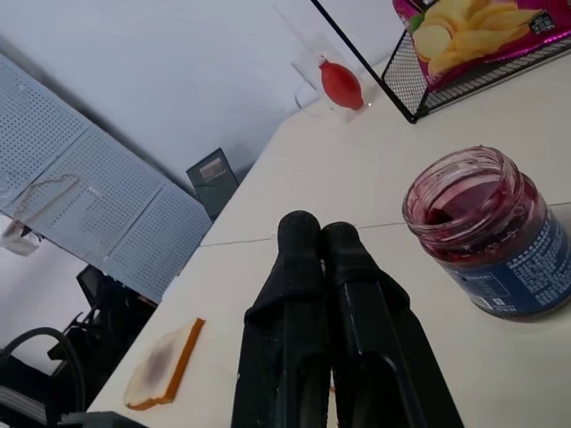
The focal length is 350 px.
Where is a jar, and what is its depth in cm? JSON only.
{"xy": [476, 213], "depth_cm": 14.9}
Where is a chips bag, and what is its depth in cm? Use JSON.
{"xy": [459, 35], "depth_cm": 31.9}
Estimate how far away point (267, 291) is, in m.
0.071
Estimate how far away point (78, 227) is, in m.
1.375
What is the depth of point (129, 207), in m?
1.481
